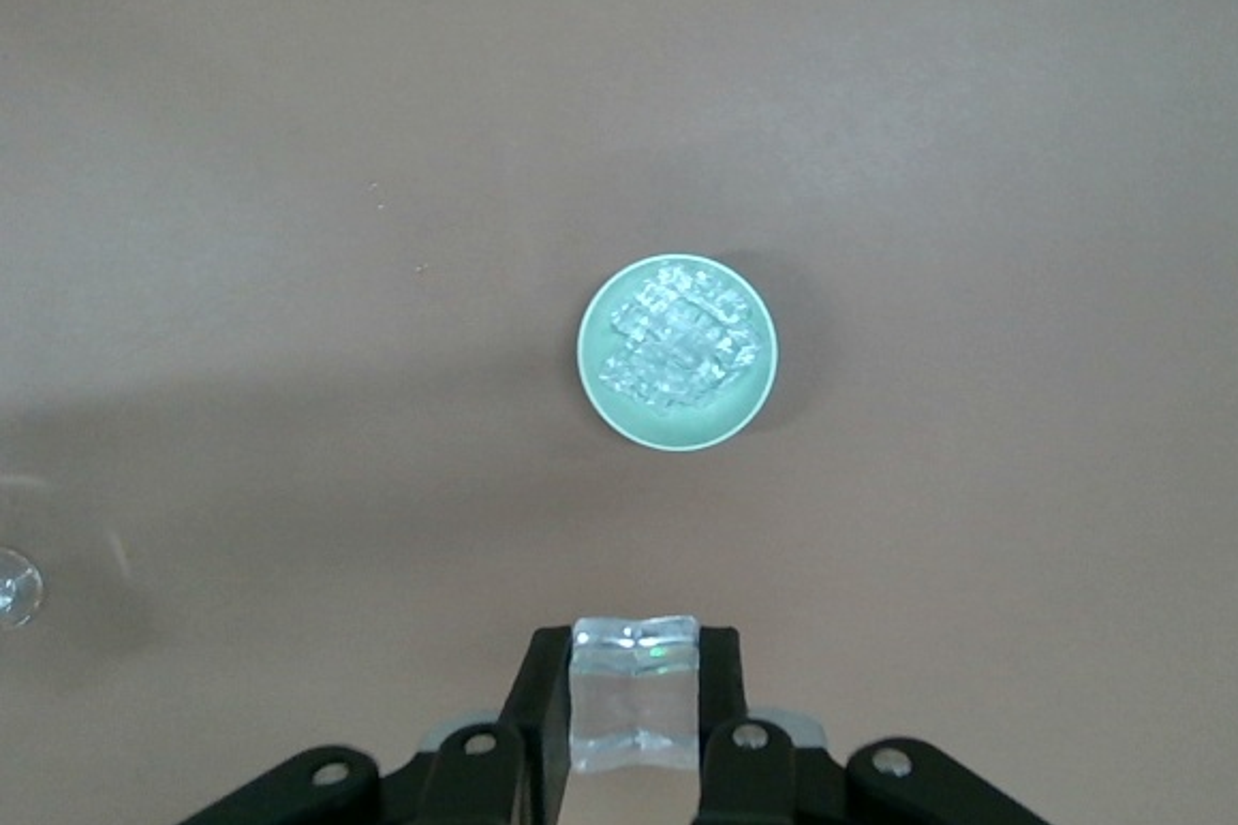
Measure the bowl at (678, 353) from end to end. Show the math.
Physical size ≈ 13.6 cm
Opposite edges: (578, 352), (779, 352)
Size in pixels = 779 − 578 = 201 px
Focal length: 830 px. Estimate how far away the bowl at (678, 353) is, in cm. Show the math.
Depth = focal length × physical size / size in pixels = 830 × 13.6 / 201 = 56.2 cm
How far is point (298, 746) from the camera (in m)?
0.682
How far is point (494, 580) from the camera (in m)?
0.647
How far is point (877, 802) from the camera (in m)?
0.103
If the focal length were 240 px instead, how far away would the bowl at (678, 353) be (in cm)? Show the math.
Depth = focal length × physical size / size in pixels = 240 × 13.6 / 201 = 16.2 cm
